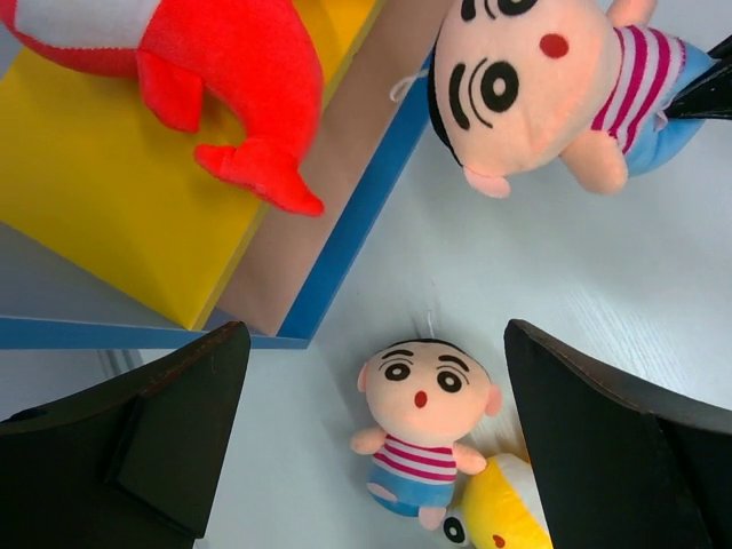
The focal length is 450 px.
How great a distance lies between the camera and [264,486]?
0.494m

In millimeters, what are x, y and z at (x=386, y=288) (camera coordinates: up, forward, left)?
(-16, 514, -16)

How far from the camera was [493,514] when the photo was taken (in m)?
0.393

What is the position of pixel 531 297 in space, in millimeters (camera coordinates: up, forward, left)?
(-25, 492, -176)

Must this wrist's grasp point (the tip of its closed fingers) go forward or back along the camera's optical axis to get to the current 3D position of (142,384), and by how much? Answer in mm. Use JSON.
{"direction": "back", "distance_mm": 58}

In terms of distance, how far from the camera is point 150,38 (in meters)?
0.211

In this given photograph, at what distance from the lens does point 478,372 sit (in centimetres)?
42.4

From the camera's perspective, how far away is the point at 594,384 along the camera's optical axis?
8.8 centimetres

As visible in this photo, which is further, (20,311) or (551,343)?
(20,311)

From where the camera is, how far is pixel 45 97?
279 mm

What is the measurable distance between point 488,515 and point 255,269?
0.300m

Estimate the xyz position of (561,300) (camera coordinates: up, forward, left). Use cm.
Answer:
(-2.7, 48.7, -20.7)

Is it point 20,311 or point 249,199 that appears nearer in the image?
point 20,311

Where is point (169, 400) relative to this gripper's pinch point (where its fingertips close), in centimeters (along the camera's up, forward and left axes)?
(-0.8, -5.4, 4.4)

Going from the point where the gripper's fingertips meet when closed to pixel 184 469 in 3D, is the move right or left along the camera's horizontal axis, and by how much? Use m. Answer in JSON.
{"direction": "left", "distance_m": 0.044}

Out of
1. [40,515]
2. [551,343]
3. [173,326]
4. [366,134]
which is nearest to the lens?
[40,515]

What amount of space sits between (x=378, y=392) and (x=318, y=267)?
0.170 m

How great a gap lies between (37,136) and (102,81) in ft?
0.174

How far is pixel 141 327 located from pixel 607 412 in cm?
19.5

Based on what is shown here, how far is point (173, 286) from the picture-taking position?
0.820 feet

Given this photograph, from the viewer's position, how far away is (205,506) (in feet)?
0.375

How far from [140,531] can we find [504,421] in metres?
0.444

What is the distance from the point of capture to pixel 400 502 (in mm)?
412

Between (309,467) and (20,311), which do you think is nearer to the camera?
(20,311)

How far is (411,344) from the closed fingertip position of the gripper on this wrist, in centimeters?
30.1

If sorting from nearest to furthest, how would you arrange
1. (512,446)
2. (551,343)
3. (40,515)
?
(40,515) < (551,343) < (512,446)

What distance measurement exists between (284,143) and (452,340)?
13.16 inches
